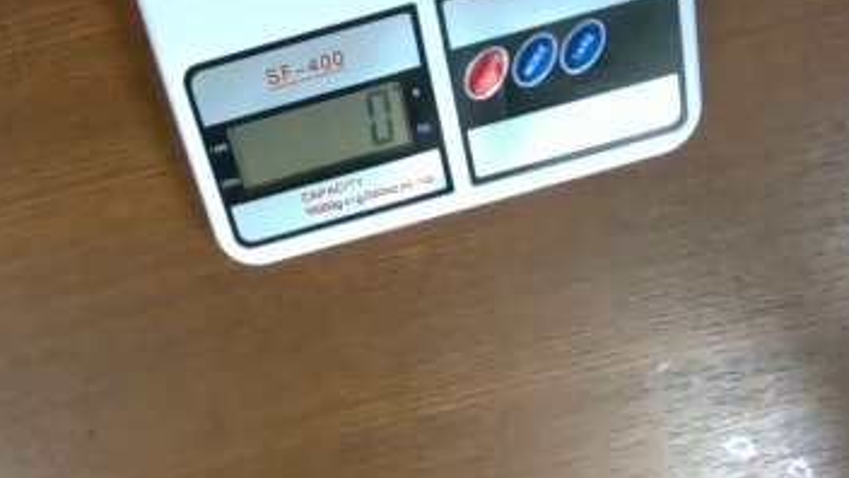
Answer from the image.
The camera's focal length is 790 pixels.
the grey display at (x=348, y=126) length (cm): 5
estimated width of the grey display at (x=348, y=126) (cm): 2
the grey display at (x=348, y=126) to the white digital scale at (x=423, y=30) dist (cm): 3
